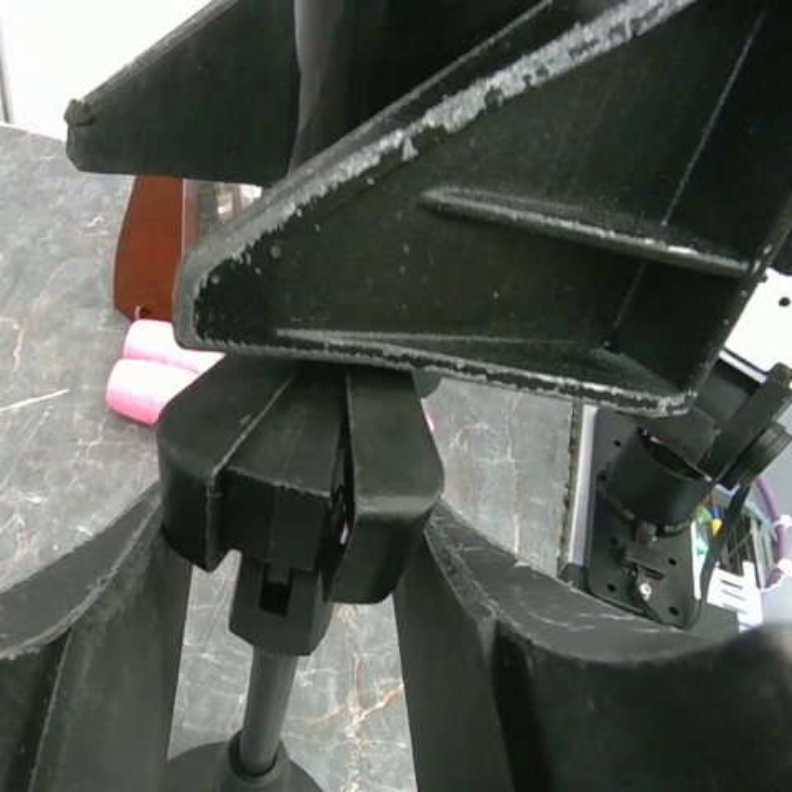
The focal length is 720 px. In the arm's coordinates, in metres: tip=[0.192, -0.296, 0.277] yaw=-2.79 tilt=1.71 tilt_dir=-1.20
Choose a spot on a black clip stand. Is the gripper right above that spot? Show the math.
Black clip stand: pixel (302, 477)
Spot straight below the gripper: below the image
Error right in the image ≈ -0.003 m
Error up in the image ≈ -0.034 m (measured parallel to the ground, though from here the point appears above the landing spot)
Image right, in the arm's axes = (cos(yaw), sin(yaw)) = (cos(-2.79), sin(-2.79)) = (-0.939, -0.344)
Image up, in the arm's axes = (-sin(yaw), cos(yaw)) = (0.344, -0.939)
Move = error right · image right + error up · image up = -0.003 · (-0.939, -0.344) + (-0.034) · (0.344, -0.939) = (-0.009, 0.033) m
Target = tip + move = (0.192, -0.296) + (-0.009, 0.033) = (0.183, -0.263) m
Length of the move = √((-0.009)² + 0.033²) = 0.034 m
Lined up (within 0.02 m)? 0.034 ≥ 0.02, so no
